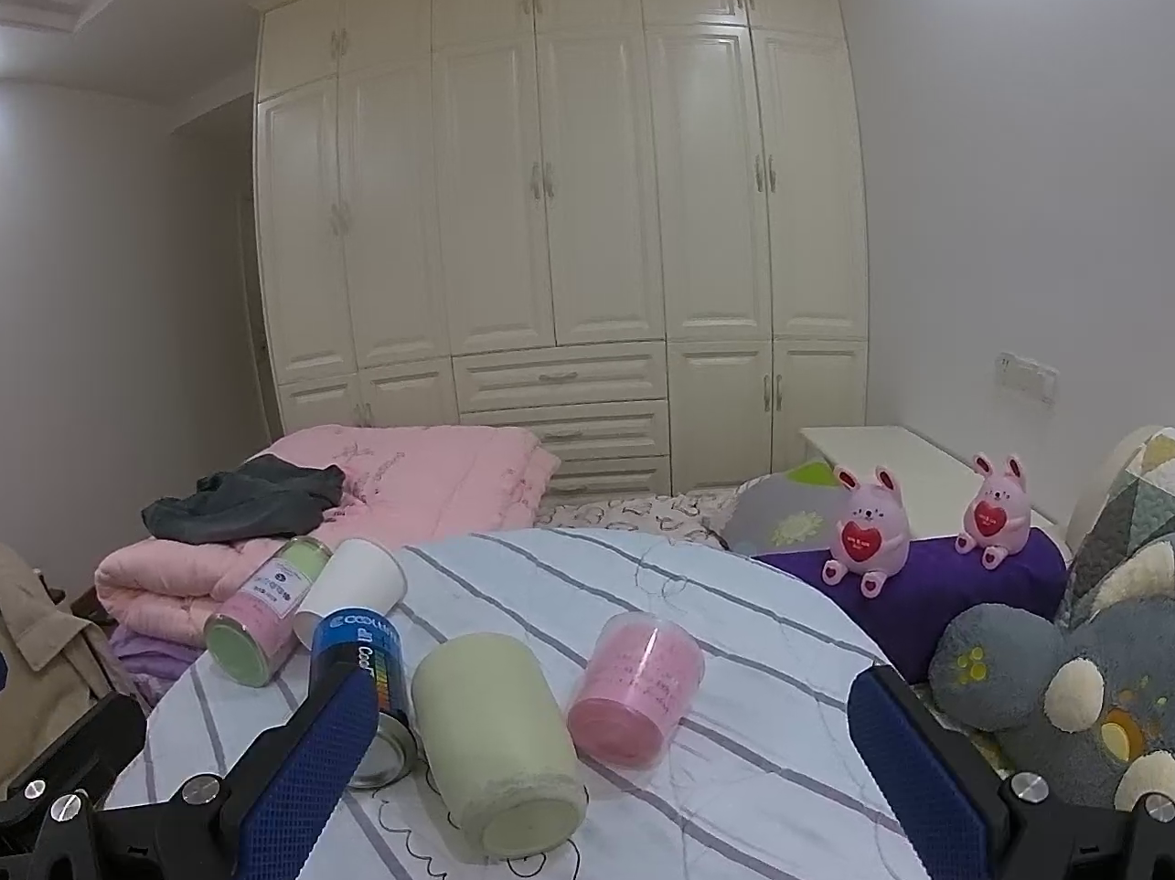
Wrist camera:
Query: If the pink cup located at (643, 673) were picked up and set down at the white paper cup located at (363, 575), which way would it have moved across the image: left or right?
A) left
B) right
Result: A)
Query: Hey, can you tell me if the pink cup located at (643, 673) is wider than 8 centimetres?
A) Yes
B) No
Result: B)
